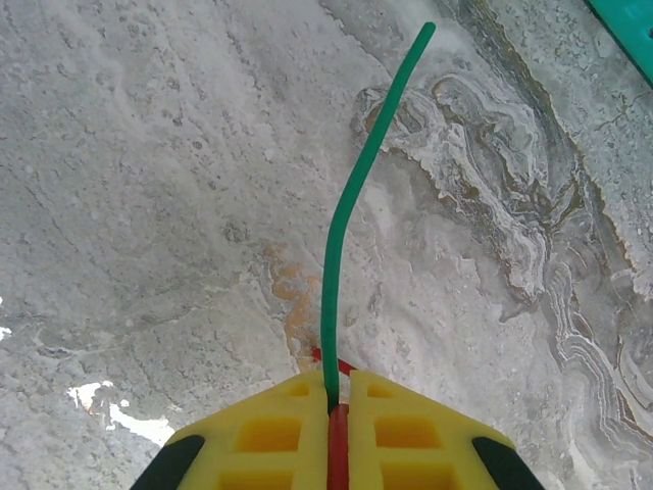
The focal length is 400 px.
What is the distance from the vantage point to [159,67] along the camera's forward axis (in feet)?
0.363

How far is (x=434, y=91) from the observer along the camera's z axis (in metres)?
0.136

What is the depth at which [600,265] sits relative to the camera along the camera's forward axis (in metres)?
0.167

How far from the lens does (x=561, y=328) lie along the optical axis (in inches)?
6.47

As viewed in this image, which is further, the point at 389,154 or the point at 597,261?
the point at 597,261

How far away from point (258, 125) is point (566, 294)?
0.138m

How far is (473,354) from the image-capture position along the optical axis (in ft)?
0.500

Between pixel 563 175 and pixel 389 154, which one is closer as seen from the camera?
pixel 389 154

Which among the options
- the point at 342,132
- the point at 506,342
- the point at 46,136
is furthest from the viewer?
the point at 506,342

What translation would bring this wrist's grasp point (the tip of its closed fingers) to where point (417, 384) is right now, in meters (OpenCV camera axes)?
(0.030, 0.016, 0.053)

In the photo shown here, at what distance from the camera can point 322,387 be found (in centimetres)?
8.1

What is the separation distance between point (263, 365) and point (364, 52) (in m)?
0.105

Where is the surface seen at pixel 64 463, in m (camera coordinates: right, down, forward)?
(-0.076, 0.063, 0.114)

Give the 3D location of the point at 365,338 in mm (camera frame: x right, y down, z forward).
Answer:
(12, 32, 138)

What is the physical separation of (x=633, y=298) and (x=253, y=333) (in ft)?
0.543

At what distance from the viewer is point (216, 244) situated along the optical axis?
120mm

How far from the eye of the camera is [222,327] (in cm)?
12.3

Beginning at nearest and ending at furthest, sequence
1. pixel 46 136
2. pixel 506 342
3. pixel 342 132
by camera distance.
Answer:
pixel 46 136 → pixel 342 132 → pixel 506 342

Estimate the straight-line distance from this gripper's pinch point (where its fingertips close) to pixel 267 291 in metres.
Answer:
0.045

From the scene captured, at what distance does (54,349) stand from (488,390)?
5.85 inches

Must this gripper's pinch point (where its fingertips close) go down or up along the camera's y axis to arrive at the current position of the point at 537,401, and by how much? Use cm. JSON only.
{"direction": "down", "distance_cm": 3.0}

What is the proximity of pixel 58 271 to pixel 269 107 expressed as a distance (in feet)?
0.246

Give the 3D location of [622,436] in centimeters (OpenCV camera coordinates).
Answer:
(13.4, 8.8, 18.2)

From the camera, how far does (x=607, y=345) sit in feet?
0.568

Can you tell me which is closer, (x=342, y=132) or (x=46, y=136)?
(x=46, y=136)

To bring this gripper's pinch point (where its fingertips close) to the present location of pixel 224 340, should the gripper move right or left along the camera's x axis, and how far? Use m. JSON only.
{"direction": "left", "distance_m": 0.034}

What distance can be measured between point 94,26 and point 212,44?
30 mm
